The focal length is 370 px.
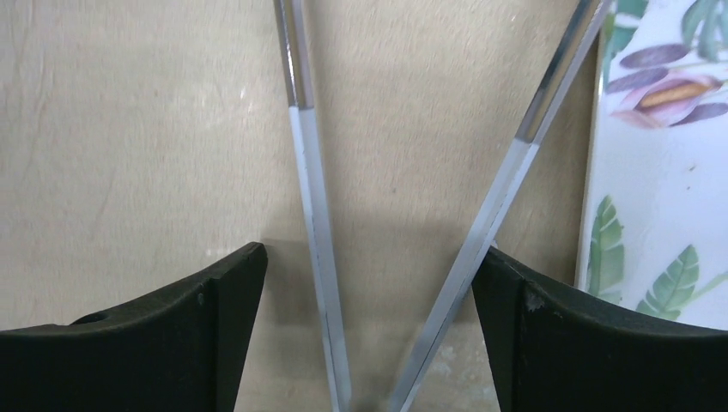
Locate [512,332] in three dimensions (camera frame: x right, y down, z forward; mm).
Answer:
(41, 35, 106)

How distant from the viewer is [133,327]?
0.223ft

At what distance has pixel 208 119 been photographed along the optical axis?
0.465 ft

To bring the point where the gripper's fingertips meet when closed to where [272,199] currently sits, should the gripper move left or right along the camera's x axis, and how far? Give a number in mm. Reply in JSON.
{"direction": "left", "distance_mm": 38}

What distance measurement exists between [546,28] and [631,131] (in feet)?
0.162

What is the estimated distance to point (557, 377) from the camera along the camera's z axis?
0.264ft

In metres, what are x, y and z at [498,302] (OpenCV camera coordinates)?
(0.040, 0.029, 0.117)

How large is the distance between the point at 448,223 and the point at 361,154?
0.044 m

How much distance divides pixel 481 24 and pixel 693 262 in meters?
0.125

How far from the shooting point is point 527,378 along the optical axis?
96mm

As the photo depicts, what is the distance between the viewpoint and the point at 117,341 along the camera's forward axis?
63 millimetres

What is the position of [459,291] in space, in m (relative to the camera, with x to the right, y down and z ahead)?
(0.037, 0.034, 0.155)

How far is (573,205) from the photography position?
14.6cm

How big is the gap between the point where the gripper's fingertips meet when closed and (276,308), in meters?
0.047

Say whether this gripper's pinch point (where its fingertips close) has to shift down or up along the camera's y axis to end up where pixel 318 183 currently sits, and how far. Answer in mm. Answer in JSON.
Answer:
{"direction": "up", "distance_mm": 27}

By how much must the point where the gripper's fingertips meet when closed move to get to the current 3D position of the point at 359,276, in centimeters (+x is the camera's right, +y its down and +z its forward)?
(-0.3, 1.1, 0.4)

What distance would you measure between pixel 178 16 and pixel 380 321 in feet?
0.466

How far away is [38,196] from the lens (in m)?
0.148

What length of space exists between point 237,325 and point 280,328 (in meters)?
0.043

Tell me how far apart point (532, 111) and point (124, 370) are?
0.475 ft

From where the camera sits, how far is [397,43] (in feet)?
0.444

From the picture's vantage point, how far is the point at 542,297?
89 mm
